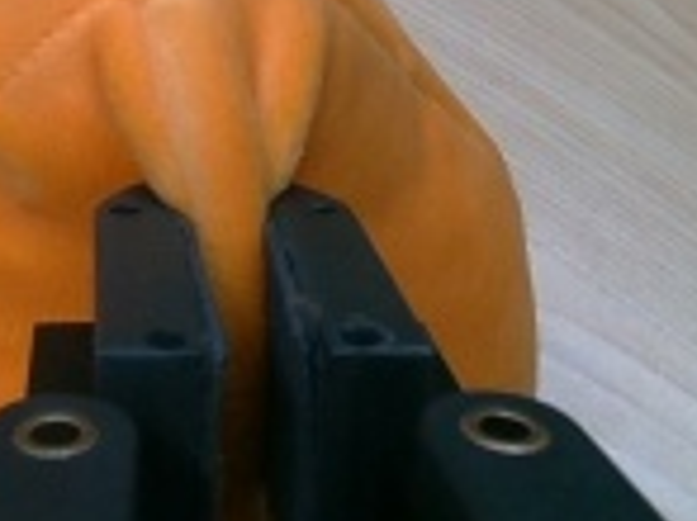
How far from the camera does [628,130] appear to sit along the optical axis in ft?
0.98

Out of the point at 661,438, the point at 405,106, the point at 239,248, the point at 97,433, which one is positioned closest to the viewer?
the point at 97,433

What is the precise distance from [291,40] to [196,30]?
0.01m

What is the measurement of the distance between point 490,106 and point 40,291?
8.21 inches

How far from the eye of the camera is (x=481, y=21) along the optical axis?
0.31 m

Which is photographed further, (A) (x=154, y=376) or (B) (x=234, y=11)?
(B) (x=234, y=11)

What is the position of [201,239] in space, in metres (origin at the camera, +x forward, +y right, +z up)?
(0.094, -0.013, 0.002)

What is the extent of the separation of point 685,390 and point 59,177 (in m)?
0.20

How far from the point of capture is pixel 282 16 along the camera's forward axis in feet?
0.37

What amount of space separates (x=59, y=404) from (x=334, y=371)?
20mm

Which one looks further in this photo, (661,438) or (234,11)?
(661,438)

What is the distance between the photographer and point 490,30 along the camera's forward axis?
0.30 metres

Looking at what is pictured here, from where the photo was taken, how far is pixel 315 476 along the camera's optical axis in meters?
0.08

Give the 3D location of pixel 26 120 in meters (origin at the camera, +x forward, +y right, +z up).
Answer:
(0.100, -0.032, 0.014)

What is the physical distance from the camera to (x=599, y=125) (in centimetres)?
29.7

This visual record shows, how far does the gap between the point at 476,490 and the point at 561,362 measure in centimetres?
20.1

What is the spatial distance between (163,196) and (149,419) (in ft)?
0.10

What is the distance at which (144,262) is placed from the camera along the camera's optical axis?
0.09 meters

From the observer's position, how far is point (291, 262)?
0.292 feet

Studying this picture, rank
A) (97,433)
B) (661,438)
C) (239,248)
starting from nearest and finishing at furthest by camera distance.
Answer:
(97,433) < (239,248) < (661,438)

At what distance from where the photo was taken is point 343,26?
12.4cm

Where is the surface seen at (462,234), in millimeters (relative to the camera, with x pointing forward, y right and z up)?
(139, 14, 4)
